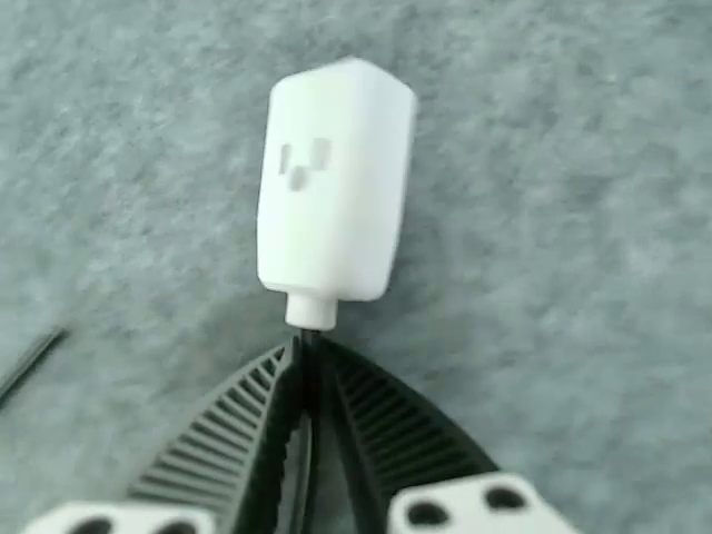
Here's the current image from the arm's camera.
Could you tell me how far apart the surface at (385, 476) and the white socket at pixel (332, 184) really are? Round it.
5 centimeters
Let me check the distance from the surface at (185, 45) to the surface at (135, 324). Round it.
8 centimeters
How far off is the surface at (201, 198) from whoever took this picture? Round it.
13 centimeters
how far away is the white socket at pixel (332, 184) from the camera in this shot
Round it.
10 centimeters
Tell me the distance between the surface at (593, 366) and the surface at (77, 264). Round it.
13 centimeters
